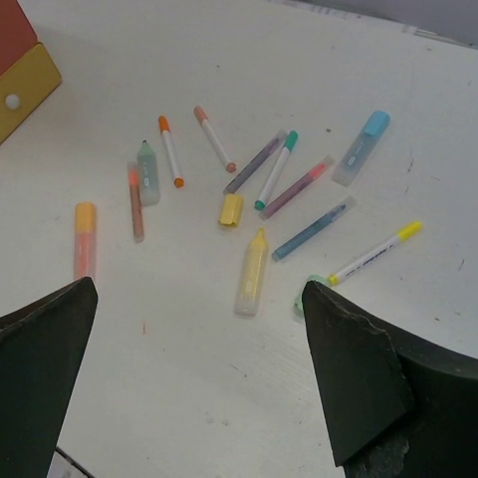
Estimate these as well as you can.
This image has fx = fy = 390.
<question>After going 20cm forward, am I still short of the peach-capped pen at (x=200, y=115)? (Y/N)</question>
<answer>Y</answer>
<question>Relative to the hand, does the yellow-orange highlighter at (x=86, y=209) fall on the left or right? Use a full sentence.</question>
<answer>Relative to the end effector, the yellow-orange highlighter at (x=86, y=209) falls on the left.</answer>
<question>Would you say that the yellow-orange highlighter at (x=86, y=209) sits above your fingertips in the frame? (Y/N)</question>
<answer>Y.</answer>
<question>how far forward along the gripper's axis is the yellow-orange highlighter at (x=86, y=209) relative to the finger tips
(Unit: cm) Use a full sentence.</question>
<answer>The approach-axis offset between the TCP and the yellow-orange highlighter at (x=86, y=209) is 26.5cm.</answer>
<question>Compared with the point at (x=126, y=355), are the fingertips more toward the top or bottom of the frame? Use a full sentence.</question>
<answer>The fingertips are closer to the top edge than the point at (x=126, y=355).</answer>
